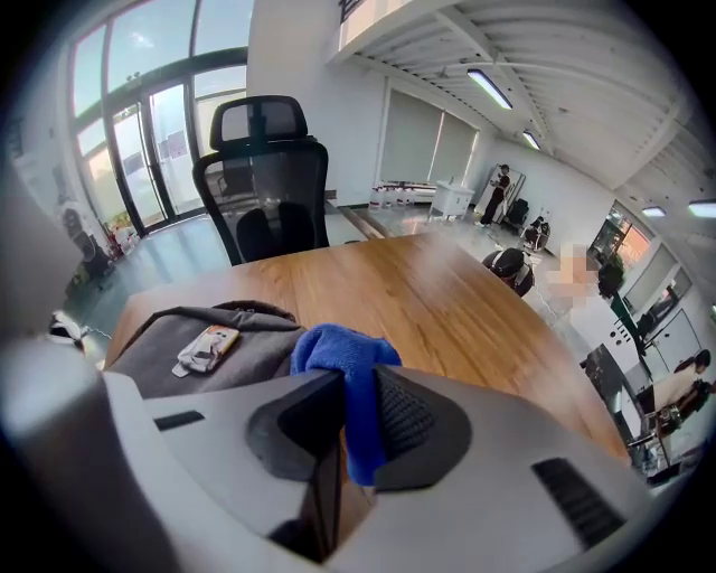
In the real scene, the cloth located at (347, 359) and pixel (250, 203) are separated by 2.3 feet, point to point.
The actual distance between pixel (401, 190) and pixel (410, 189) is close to 1.0 feet.
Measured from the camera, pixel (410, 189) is 12.0 feet away.
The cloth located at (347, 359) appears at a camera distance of 0.3 feet.
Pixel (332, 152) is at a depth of 8.6 feet.
